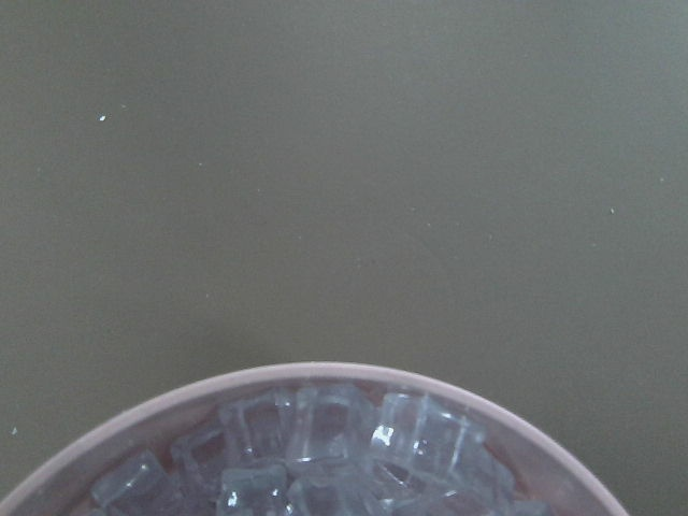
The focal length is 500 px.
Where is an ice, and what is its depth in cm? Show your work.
Pixel: (252, 491)
Endpoints: (221, 490), (285, 490)
Size in the image = 285 - 221 = 64 px
True size ≈ 2.1 cm
Distance from the camera = focal length * true size / size in the image = 500 * 2.1 / 64 = 16.4 cm
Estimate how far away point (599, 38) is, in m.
0.254
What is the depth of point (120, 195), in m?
0.219
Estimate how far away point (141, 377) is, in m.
0.209
